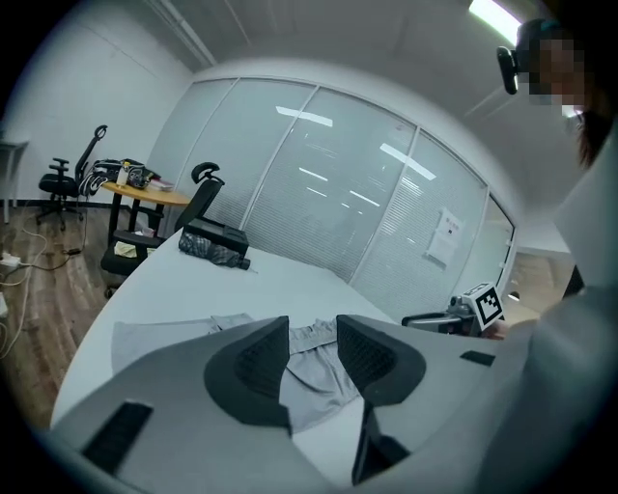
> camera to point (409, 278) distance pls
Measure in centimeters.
~115.2 cm
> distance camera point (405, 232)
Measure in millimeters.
~1121 mm
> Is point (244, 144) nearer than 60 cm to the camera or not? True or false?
False
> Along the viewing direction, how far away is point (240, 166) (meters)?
~1.198 m
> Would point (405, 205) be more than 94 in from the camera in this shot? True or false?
False
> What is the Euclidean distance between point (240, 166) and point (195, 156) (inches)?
~26.5 in
